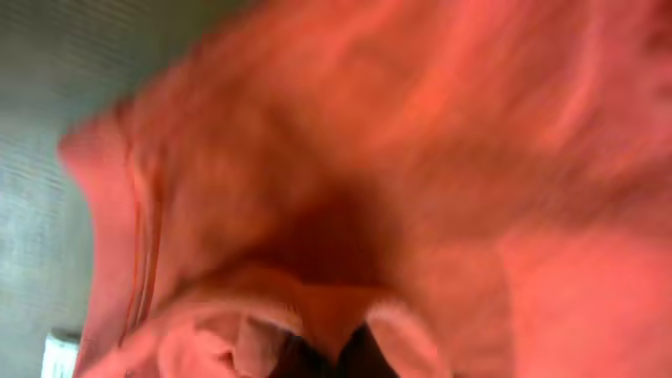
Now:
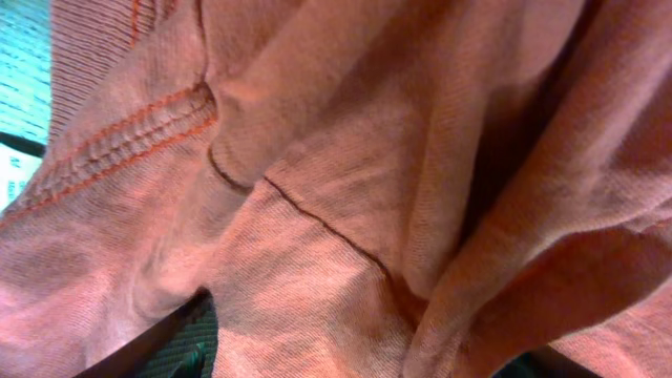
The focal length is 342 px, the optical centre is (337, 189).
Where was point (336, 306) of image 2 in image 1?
out of view
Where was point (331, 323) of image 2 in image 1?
out of view
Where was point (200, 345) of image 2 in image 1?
on the gripper
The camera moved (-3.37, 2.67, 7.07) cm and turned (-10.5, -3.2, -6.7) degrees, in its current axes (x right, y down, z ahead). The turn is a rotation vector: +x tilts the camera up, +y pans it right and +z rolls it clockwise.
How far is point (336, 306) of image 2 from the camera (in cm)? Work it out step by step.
In image 1: out of view, so can't triangulate
Depth by eye ≈ 9.3 cm
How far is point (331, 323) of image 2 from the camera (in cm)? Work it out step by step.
In image 1: out of view, so can't triangulate
Depth by eye ≈ 9.6 cm
